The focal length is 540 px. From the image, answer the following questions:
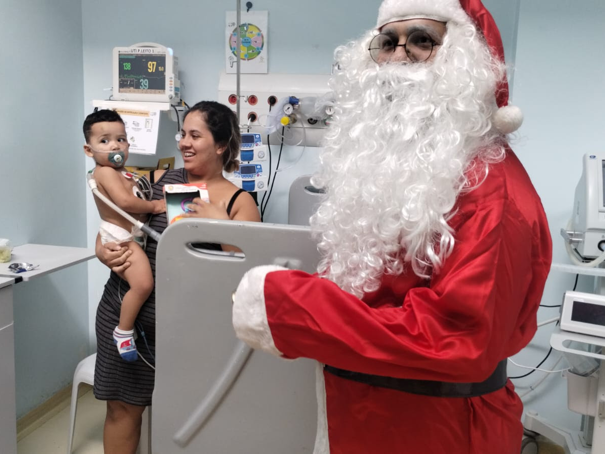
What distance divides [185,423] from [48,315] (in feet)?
6.05

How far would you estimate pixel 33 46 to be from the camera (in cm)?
269

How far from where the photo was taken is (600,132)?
8.12 ft

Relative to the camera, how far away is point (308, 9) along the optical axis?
9.39 ft

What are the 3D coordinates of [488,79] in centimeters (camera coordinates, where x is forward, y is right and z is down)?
(107, 37, -29)

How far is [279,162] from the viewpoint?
2.98m

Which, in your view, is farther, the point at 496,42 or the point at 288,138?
the point at 288,138

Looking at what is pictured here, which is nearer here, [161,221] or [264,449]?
[264,449]

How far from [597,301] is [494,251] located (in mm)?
1286

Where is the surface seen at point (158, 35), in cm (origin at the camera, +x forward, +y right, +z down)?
(302, -80, -106)

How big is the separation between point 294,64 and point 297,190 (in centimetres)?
70

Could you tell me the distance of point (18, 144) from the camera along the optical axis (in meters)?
2.62

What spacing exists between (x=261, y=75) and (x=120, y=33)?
2.86 feet

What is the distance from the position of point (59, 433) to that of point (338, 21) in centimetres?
255

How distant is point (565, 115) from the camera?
2.48 metres

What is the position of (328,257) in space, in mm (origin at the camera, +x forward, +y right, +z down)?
(1175, 57, 66)

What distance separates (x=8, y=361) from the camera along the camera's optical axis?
6.74ft

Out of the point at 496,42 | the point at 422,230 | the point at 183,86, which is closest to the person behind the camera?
the point at 422,230

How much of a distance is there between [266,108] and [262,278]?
1.96m

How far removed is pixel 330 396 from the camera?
116 cm

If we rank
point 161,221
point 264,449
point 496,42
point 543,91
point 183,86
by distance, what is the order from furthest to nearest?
point 183,86
point 543,91
point 161,221
point 264,449
point 496,42

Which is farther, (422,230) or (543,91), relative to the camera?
(543,91)

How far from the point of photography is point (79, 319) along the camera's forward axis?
10.6ft
